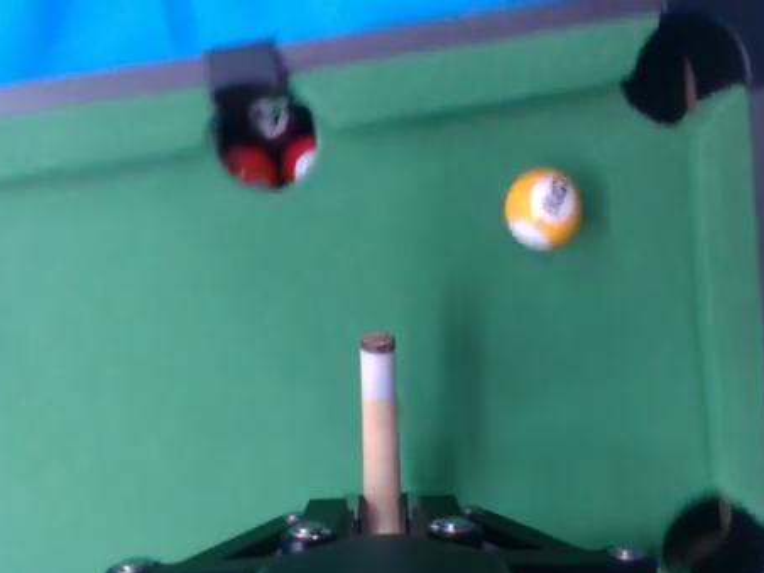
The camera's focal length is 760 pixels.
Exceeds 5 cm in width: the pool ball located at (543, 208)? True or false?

False.

